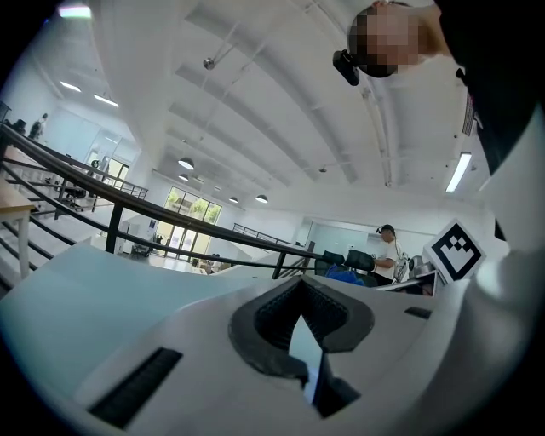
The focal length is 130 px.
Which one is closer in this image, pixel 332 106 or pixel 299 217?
pixel 332 106

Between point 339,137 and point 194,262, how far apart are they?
27.432 ft

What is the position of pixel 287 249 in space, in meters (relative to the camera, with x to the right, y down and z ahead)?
(0.177, 0.418, 1.330)

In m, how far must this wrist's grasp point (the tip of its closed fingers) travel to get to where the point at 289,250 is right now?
1.30

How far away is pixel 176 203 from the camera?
5.58m

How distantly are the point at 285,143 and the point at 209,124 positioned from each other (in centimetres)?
261.0

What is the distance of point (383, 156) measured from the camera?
7.702 ft

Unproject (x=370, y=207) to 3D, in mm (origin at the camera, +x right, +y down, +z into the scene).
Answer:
(3263, -131, 3569)

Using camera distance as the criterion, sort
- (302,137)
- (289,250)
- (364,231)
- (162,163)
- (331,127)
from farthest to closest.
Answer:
(162,163), (364,231), (302,137), (331,127), (289,250)

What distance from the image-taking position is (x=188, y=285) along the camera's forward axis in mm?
462

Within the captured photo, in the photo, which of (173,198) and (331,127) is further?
(173,198)

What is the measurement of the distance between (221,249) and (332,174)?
6476 mm

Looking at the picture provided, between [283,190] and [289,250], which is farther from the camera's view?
[283,190]

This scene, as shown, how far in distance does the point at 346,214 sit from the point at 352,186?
41.32 inches

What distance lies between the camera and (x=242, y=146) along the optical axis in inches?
168.46

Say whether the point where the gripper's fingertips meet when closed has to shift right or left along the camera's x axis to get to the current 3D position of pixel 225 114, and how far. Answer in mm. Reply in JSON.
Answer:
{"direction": "left", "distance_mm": 1313}

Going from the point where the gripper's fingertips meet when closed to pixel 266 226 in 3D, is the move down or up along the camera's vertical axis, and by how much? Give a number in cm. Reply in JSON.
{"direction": "down", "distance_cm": 66.8}

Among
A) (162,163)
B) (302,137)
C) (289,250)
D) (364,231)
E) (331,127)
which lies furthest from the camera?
(162,163)

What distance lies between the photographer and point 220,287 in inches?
22.39

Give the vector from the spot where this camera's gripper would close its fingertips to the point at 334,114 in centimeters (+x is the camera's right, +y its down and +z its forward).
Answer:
(132.6, -210.1, 202.2)

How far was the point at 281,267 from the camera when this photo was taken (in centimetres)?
129.1

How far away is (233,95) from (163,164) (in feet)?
16.93

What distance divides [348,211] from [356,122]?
284.7 cm

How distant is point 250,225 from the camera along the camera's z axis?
21.702 feet

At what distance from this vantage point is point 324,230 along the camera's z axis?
200.02 inches

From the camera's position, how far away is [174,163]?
526.9cm

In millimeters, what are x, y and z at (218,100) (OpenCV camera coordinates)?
(-1291, -2739, 2388)
